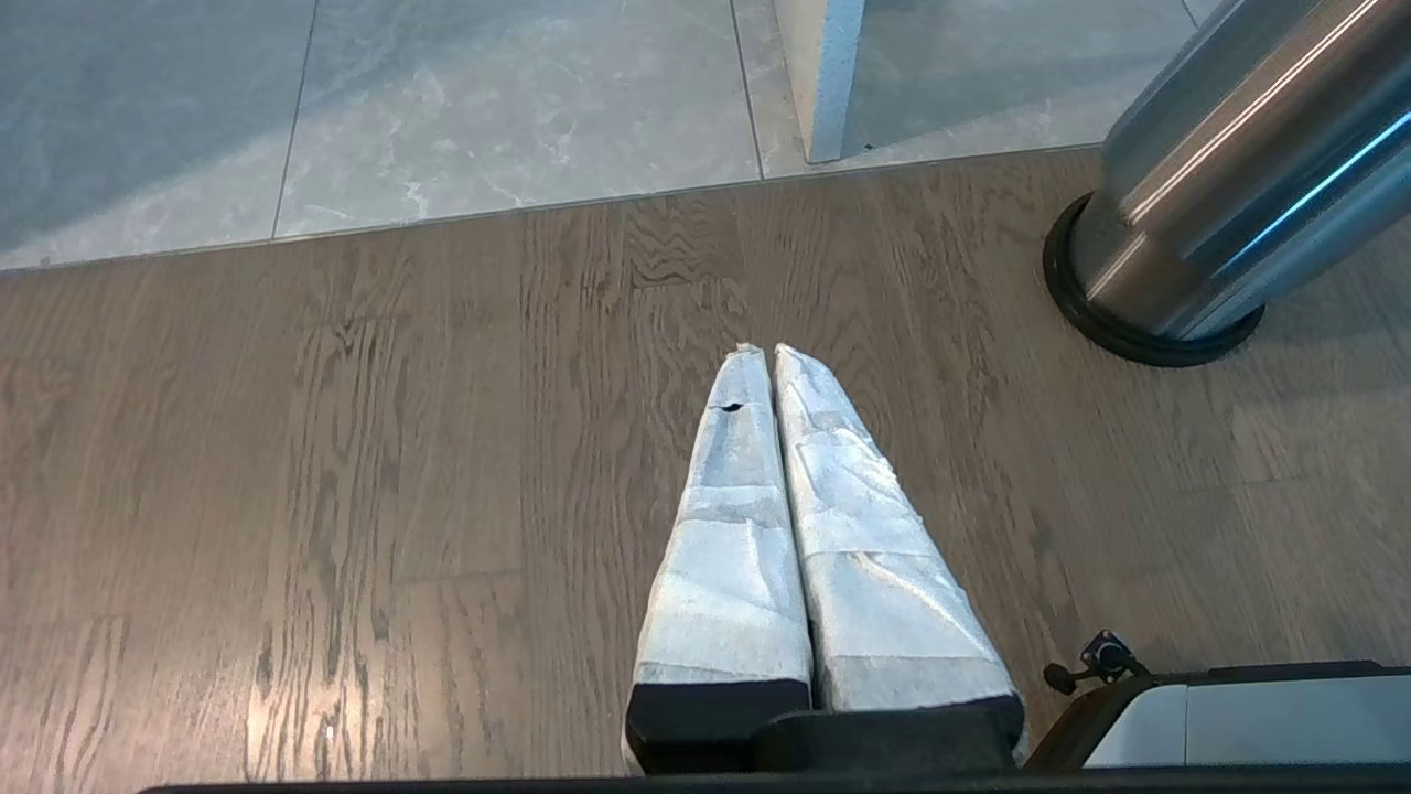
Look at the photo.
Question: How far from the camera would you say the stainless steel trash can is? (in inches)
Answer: 20.4

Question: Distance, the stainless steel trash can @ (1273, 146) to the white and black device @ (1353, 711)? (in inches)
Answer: 15.1

